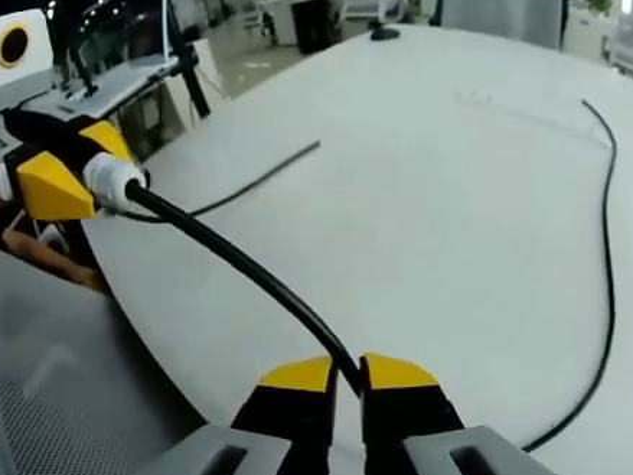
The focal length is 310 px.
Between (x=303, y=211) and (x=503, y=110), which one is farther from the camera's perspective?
(x=503, y=110)

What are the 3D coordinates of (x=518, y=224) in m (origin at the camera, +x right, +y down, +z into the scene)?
(0.208, -0.009, 0.266)

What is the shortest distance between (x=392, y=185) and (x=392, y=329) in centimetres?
17.5

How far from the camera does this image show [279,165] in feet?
1.343

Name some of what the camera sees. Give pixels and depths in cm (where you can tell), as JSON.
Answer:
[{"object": "cable", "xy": [237, 260]}, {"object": "gland", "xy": [123, 185], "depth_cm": 10.2}]

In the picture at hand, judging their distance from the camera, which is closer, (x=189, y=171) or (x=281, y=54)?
(x=189, y=171)

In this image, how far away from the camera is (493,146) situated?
13.97 inches

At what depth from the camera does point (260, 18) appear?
3.588 meters

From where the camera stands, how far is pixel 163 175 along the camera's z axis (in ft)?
1.531

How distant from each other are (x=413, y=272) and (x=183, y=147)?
1.524ft

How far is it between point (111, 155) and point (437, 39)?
96.1 cm

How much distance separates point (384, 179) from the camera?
35.2 cm

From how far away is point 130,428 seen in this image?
0.193m

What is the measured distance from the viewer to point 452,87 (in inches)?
19.33

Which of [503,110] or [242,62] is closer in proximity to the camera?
[503,110]

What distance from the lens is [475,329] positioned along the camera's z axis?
0.214m

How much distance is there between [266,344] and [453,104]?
0.462m

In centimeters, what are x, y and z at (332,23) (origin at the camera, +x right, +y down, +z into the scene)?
(15.2, -253.2, 299.5)
